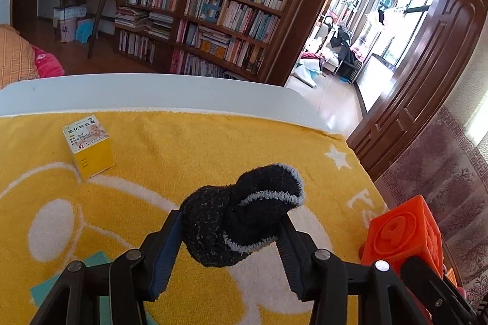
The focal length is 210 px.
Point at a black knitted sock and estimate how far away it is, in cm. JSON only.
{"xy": [239, 220], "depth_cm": 10.6}
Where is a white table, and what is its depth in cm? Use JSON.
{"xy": [157, 91], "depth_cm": 36.1}
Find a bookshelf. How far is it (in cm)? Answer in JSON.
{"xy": [212, 19], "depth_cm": 129.5}
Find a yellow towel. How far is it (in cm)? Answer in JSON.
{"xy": [191, 152], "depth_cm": 27.0}
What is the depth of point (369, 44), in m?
2.94
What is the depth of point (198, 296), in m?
0.15
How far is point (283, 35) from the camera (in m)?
1.23
